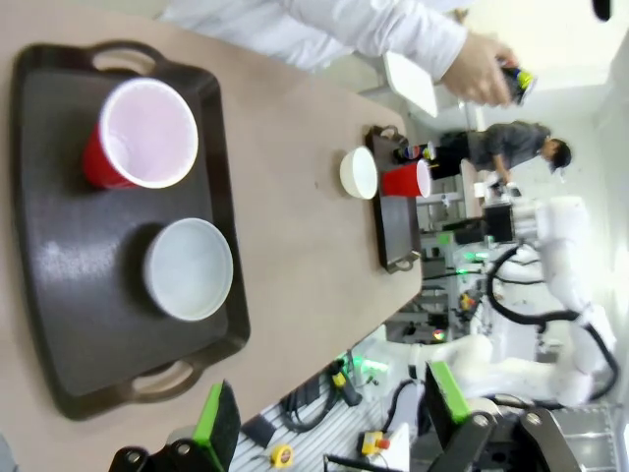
So between the tray at (103, 336) and the red cup at (409, 181), which one is the smaller item in reality?
red cup

If the tray at (103, 336) were pushed to the white bowl at (359, 172), would it move closer to the viewer or farther from the viewer?
farther

Toward which side of the frame must the tray at (103, 336) be moved to get to the red cup at (409, 181)? Say left or right.
right

Which is it for the red cup at (409, 181) to reach the tray at (103, 336): farther from the camera, or closer to it?
closer

Please state whether the tray at (103, 336) is down or up from the red cup at (409, 181) in the image frame.
down

Which horizontal direction does the white bowl at (359, 172) take toward the tray at (103, 336) in this image, right or left?
left

